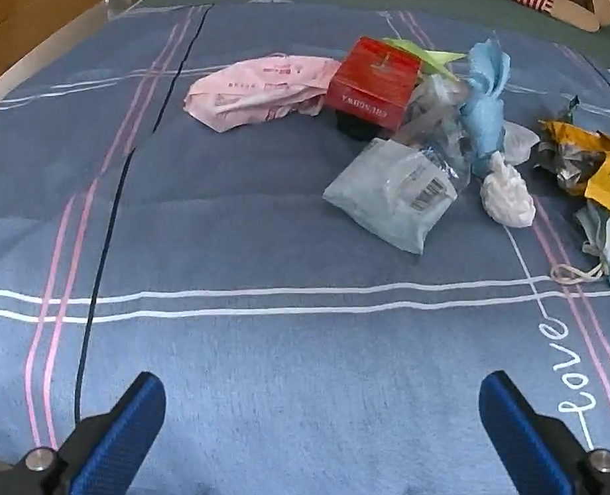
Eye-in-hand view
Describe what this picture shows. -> A gripper is held over a blue cloth with pink, white and black stripes, with a red box and assorted crumpled bags and wrappers lying towards the far side.
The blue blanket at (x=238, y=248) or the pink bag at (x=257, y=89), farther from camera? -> pink bag
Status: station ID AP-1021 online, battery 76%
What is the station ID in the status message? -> AP-1021
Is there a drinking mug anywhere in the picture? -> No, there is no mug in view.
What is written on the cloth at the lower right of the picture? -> The word "love"
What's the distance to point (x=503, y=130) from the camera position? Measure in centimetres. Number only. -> 28.1
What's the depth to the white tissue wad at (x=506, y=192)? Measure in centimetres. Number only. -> 26.9
